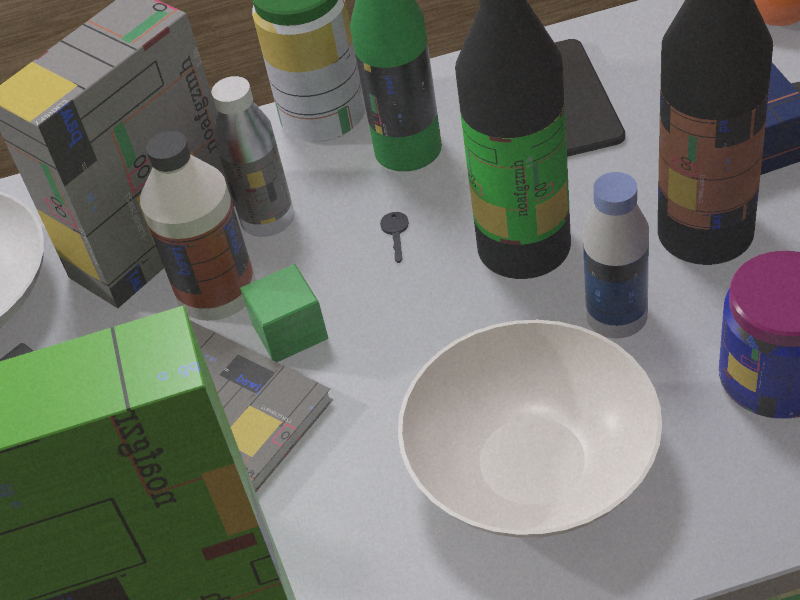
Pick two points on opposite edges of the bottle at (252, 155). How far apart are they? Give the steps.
Physical size ≈ 4.6 cm
Opposite edges: (222, 164), (277, 148)
Size in pixels = √((277 - 222)² + (164 - 148)²) = 57 px
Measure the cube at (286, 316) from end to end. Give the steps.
Physical size ≈ 6.4 cm
Opposite edges: (268, 275), (302, 350)
Size in pixels = √((302 - 268)² + (350 - 275)²) = 82 px
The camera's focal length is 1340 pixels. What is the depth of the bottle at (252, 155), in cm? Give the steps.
Distance = focal length · physical size / size in pixels = 1340 · 4.6 / 57 = 108.1 cm
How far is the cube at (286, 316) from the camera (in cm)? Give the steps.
Distance = focal length · physical size / size in pixels = 1340 · 6.4 / 82 = 104.6 cm
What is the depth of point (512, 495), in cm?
92.7
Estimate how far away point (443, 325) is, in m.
1.041
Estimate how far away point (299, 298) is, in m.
1.015
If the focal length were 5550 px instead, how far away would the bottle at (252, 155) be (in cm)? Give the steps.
Distance = focal length · physical size / size in pixels = 5550 · 4.6 / 57 = 447.9 cm
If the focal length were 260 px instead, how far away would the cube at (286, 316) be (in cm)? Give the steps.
Distance = focal length · physical size / size in pixels = 260 · 6.4 / 82 = 20.3 cm
